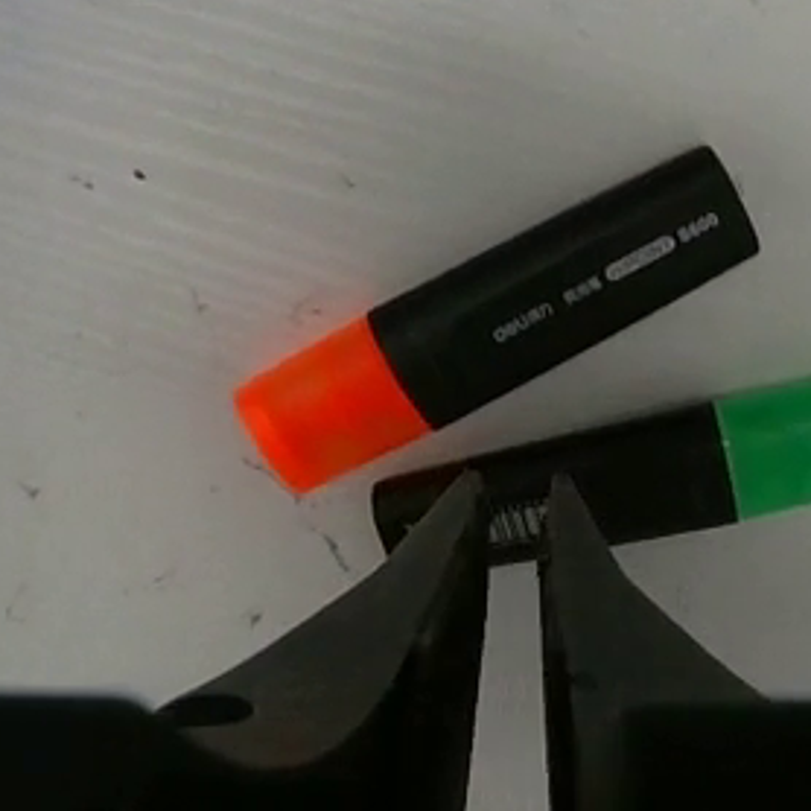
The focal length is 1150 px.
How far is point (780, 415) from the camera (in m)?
0.228
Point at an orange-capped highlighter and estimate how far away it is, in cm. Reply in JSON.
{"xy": [479, 331], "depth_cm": 21.6}
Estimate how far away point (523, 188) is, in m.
0.221
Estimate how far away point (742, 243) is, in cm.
21.6
